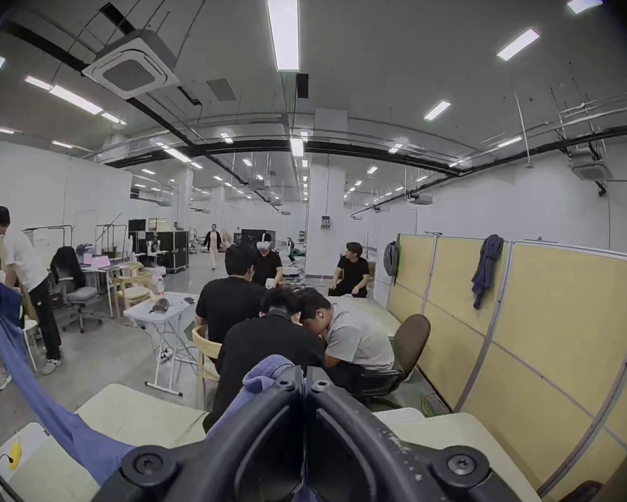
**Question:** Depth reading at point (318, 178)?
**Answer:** 632cm.

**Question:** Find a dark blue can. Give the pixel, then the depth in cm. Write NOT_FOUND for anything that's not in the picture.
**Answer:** NOT_FOUND

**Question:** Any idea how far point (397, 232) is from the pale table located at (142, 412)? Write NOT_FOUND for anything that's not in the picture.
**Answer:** 339cm.

